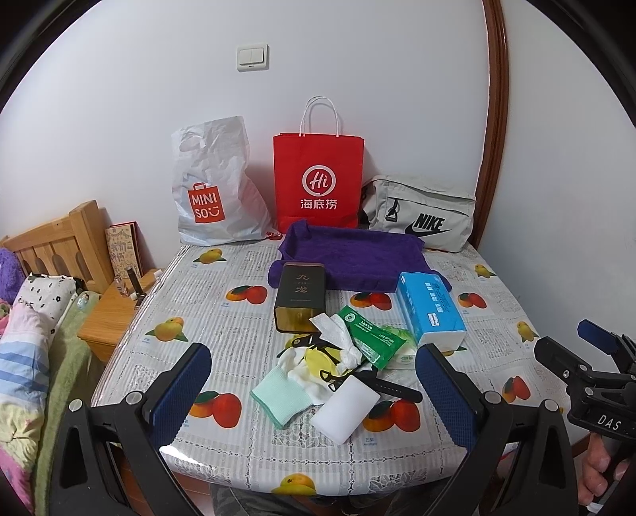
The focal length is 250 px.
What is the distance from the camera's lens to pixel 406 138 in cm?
63.9

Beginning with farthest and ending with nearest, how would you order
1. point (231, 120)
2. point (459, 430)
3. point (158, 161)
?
point (158, 161), point (231, 120), point (459, 430)

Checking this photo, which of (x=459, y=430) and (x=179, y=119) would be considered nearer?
(x=459, y=430)

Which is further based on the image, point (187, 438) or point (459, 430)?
point (187, 438)

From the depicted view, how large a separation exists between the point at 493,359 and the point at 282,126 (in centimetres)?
77.1

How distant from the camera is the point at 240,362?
348mm

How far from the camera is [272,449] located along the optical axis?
9.63 inches

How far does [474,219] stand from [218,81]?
1005 mm

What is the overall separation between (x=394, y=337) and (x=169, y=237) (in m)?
0.82

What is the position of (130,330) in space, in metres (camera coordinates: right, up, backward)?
(-0.361, -0.107, -0.371)

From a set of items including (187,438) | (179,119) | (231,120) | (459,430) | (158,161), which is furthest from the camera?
(158,161)

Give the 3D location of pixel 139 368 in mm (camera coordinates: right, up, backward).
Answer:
(-291, -155, -309)

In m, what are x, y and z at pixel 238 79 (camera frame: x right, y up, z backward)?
(-0.216, 0.561, -0.505)

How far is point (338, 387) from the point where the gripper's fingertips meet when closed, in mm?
218

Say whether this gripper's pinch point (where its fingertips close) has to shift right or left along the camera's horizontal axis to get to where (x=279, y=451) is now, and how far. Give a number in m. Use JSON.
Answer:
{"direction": "left", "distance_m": 0.043}

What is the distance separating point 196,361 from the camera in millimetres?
92

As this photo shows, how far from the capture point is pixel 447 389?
78 millimetres

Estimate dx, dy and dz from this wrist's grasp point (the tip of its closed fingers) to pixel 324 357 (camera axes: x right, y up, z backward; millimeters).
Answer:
(15, -77, -190)

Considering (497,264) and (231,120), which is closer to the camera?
(231,120)

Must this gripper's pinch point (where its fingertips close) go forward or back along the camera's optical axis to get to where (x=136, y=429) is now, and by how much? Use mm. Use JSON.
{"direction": "back", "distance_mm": 83}

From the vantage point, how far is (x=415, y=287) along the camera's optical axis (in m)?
0.42

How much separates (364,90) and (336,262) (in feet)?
1.70

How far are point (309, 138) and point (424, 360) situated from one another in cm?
57.5

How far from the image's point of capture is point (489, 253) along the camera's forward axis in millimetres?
751

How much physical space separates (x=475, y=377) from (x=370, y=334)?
211 millimetres

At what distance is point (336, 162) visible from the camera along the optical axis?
0.57 meters

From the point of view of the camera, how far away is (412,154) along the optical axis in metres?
0.67
